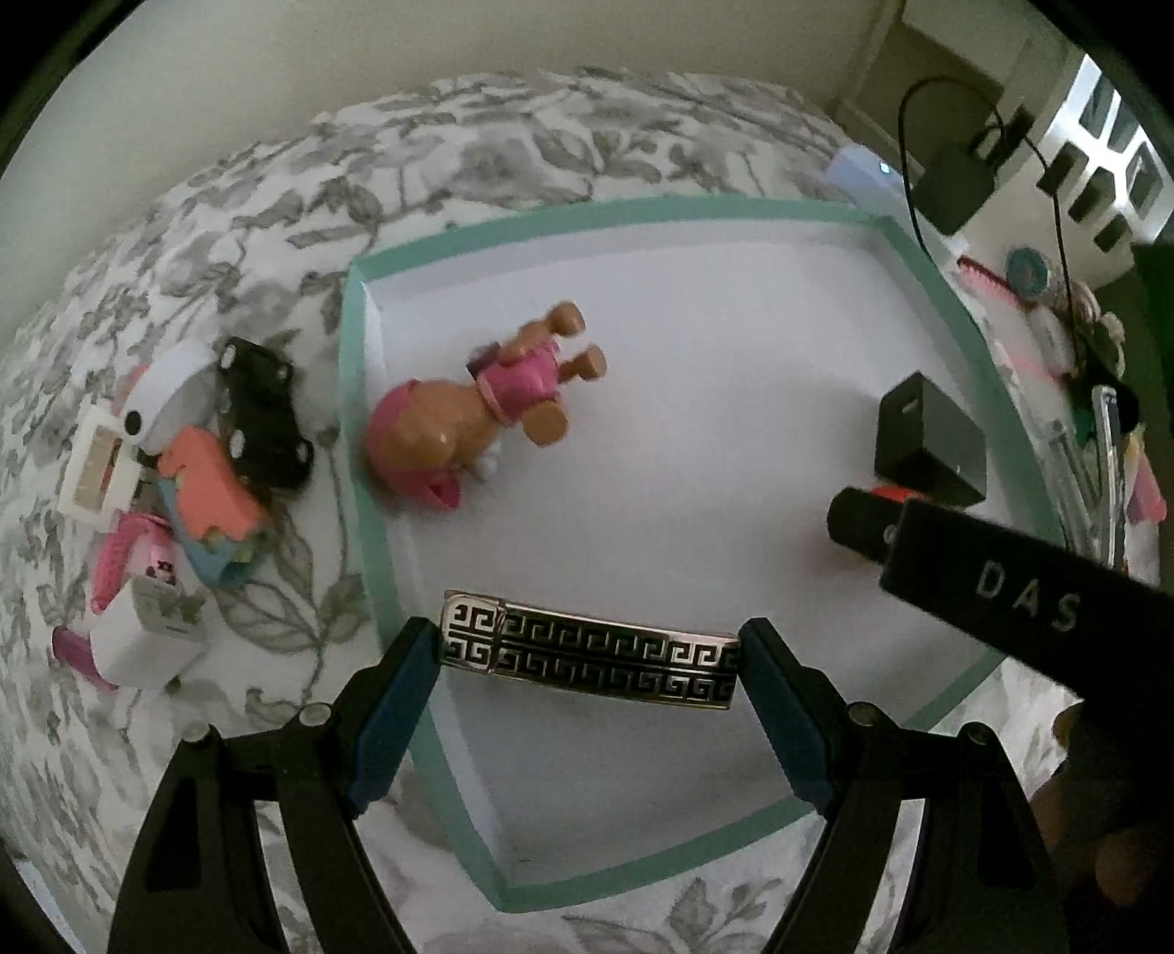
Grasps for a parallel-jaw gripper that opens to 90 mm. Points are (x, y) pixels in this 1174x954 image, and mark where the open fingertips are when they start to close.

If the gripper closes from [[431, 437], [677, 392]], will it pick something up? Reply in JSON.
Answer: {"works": false, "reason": "finger_hits_object"}

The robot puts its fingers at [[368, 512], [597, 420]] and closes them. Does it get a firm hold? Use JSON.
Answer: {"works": false, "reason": "blocked"}

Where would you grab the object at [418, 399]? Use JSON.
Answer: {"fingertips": [[458, 339], [528, 531]]}

